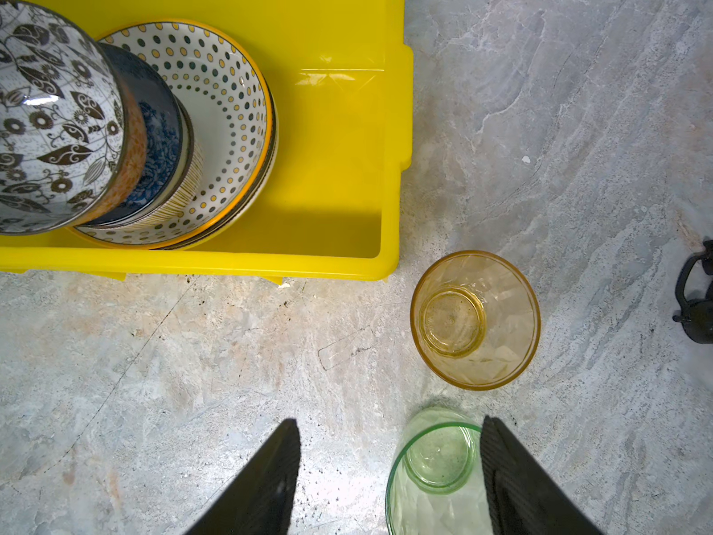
Q: Please compute the straight-line distance between the spot at pixel [587, 501] and the spot at pixel [214, 375]. Use cm. Number only.
A: 33.8
Q: Estimate the distance between the camera and the spot at pixel [494, 194]. Use cm. Number only.
A: 29.0
Q: How much distance separates the camera from the spot at pixel [269, 192], in cm? Number only.
A: 31.6
Q: What's the camera's distance to the spot at pixel [587, 501], in cm? Number only.
A: 23.3
Q: Could you estimate how far the spot at pixel [76, 426] is from the camera, in cm? Number only.
A: 30.2
Q: What distance is the spot at pixel [600, 95] from the camera at, in cm? Number only.
A: 29.4
Q: From this vantage point, how far off is the spot at pixel [214, 375], in cm? Number only.
A: 29.4
